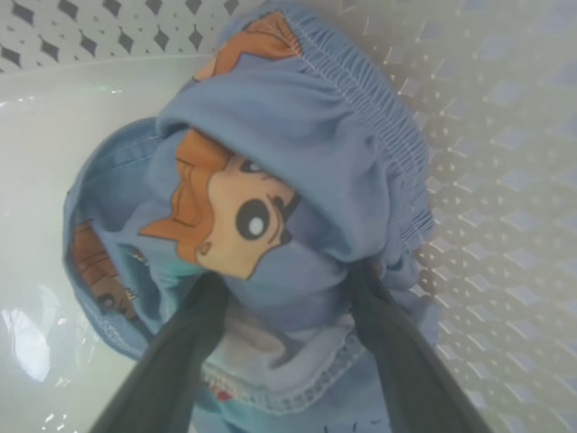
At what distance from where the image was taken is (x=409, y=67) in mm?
99

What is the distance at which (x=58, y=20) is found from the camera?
9.2 cm

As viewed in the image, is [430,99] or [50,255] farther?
[50,255]

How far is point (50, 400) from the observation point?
0.125 m

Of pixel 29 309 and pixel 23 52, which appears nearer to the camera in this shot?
pixel 23 52

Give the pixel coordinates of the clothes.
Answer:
(303,120)

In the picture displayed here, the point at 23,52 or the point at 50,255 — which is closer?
the point at 23,52

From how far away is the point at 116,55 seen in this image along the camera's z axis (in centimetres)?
11.1

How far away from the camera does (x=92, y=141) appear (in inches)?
4.97

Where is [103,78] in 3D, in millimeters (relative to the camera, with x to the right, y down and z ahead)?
(-72, -54, 117)

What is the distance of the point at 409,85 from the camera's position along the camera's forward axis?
0.337ft

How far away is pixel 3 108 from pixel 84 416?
5.31 inches

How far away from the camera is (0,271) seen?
0.398 feet

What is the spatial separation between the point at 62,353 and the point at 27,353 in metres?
0.014

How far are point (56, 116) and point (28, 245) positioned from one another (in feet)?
0.182

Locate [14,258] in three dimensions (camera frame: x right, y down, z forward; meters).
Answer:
(-0.116, 0.018, 0.122)

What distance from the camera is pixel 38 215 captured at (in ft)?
0.407

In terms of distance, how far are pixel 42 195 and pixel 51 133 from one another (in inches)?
1.03
